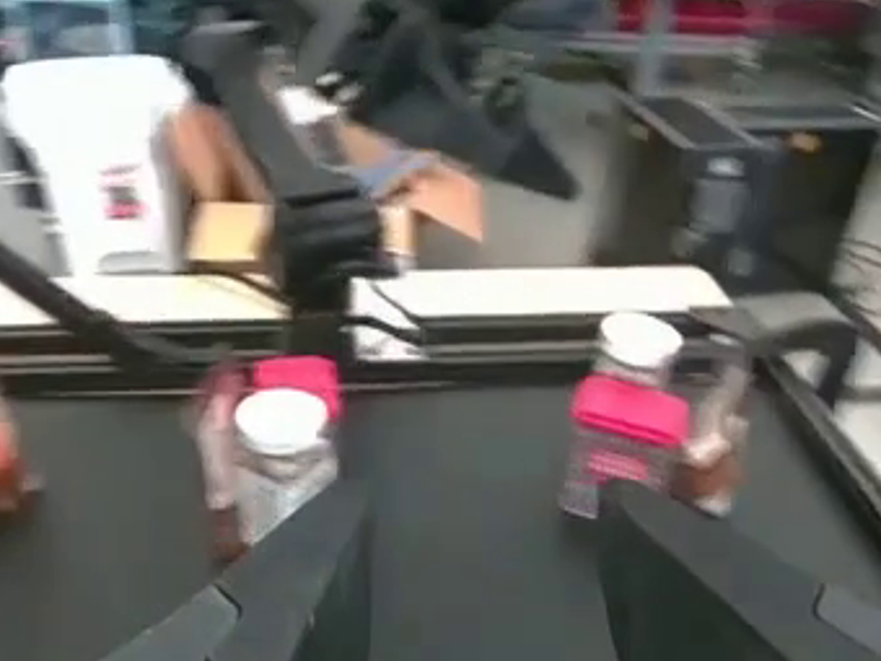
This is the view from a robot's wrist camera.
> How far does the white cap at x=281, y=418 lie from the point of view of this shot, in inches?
18.3 in, roughly.
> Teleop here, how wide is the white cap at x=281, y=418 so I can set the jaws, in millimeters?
Just about 48 mm.
